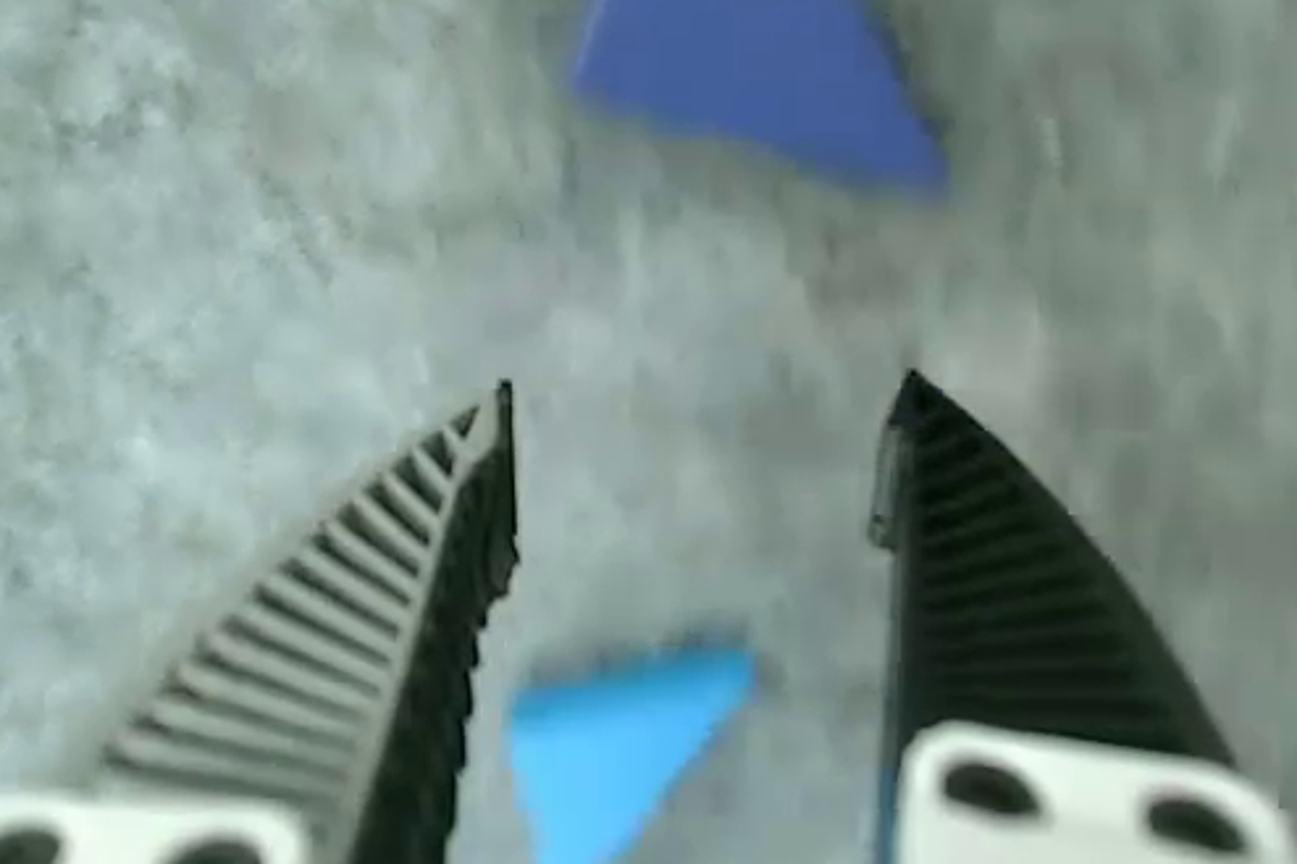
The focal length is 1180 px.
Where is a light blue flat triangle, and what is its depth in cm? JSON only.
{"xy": [613, 736], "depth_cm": 16.1}
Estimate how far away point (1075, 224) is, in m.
0.152
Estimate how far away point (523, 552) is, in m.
0.163
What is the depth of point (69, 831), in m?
0.069
